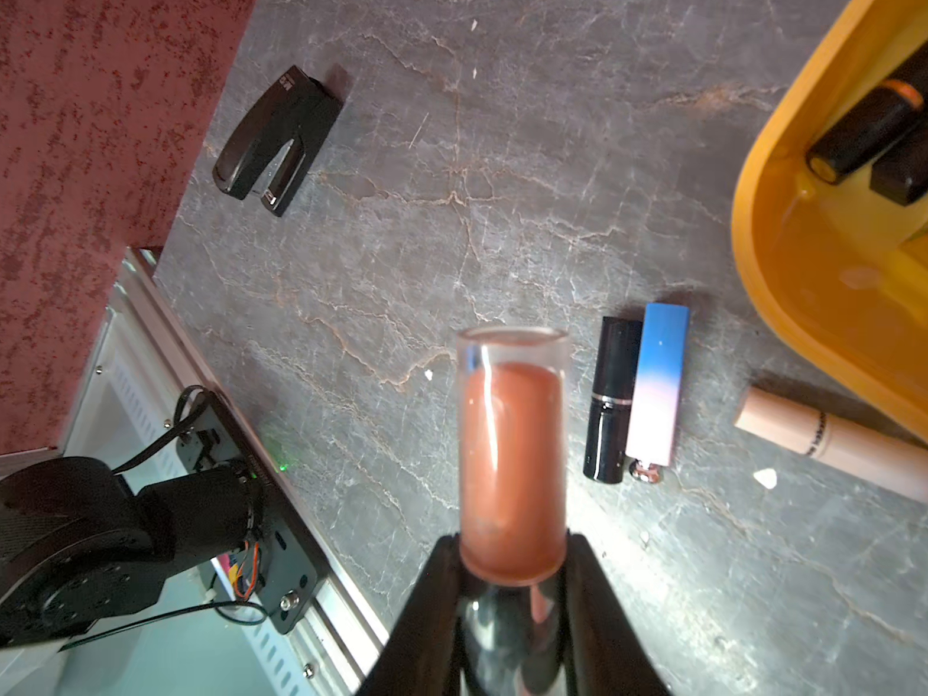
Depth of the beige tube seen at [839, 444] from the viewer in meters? Roughly 0.16 m from the viewpoint.
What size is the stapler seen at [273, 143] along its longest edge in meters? About 0.10 m, I think.
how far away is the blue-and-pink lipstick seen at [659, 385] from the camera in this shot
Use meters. Roughly 0.18 m.
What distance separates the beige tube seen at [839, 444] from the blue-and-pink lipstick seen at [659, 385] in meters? The distance is about 0.07 m.
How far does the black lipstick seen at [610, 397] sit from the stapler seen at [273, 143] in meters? Straight line: 0.29 m.
